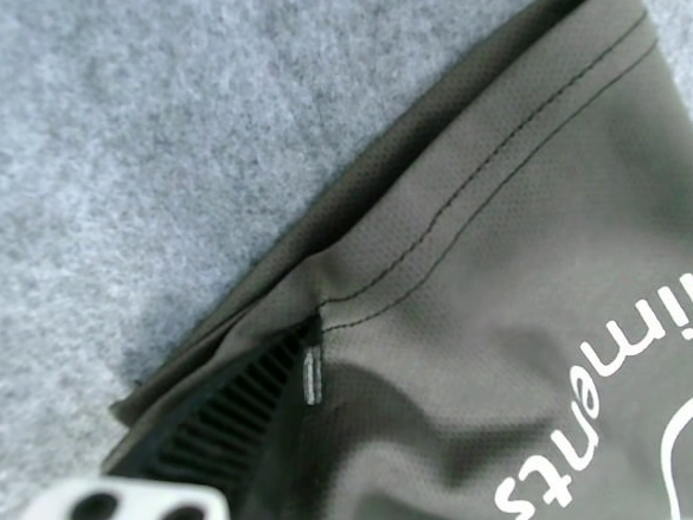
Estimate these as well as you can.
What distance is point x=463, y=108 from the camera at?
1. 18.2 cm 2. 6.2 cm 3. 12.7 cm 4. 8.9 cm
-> 3
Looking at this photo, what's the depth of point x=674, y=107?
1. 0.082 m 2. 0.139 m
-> 2
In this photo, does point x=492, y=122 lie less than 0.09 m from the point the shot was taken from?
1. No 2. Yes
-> 1
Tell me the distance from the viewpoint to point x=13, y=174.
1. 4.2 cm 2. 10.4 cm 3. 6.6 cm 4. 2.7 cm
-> 2
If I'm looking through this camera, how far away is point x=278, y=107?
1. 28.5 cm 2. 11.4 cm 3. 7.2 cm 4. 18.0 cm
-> 2
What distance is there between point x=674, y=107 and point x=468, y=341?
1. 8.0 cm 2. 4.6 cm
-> 1
